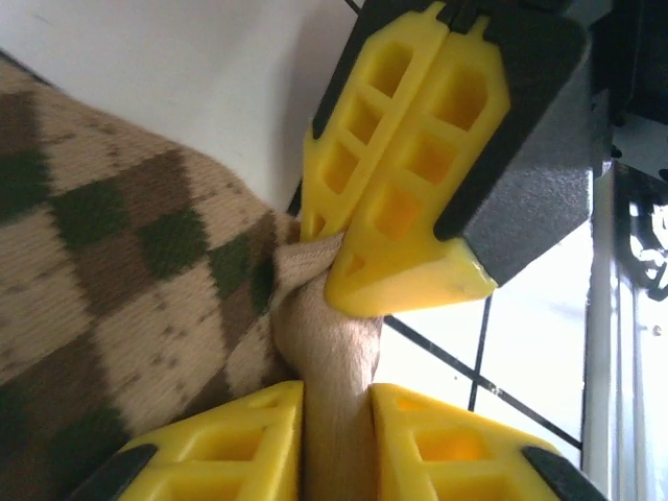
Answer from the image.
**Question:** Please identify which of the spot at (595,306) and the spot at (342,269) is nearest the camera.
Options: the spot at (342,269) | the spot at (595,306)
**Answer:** the spot at (342,269)

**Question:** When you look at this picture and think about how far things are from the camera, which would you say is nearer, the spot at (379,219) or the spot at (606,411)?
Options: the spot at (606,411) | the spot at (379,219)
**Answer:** the spot at (379,219)

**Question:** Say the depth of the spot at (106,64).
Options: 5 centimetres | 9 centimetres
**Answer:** 9 centimetres

